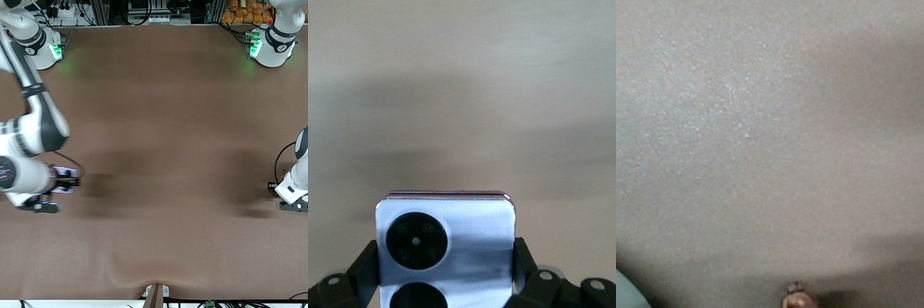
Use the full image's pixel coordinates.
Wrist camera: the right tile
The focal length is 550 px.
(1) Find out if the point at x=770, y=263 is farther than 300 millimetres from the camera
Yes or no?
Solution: no
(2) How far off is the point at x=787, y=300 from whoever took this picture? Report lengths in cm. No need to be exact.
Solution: roughly 14 centimetres
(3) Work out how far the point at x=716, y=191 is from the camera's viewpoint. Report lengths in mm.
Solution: roughly 183 millimetres
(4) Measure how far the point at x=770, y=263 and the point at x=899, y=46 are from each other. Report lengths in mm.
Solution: roughly 81 millimetres
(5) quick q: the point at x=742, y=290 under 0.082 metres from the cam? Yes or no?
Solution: no
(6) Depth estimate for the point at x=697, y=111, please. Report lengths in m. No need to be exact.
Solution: roughly 0.18 metres
